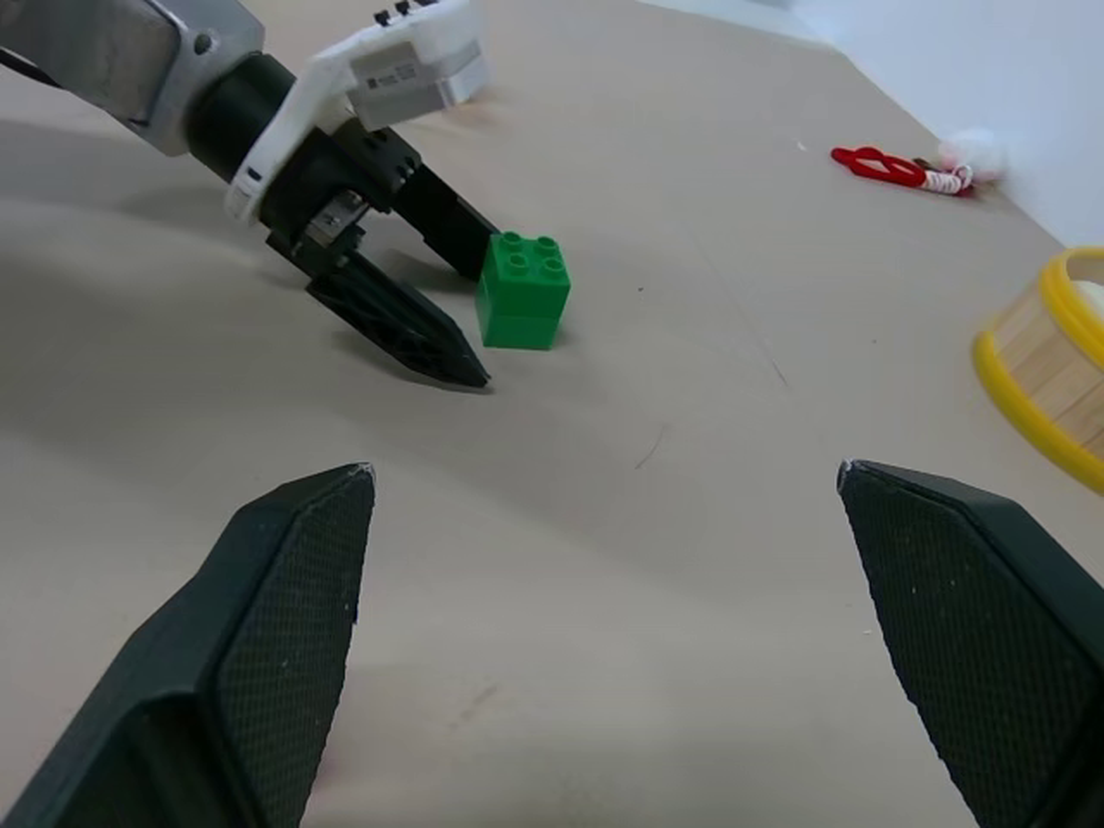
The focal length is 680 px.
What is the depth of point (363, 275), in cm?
25.6
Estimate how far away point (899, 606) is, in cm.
8.5
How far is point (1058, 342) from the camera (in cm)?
34.6
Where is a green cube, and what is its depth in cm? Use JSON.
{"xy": [526, 283], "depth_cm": 27.4}
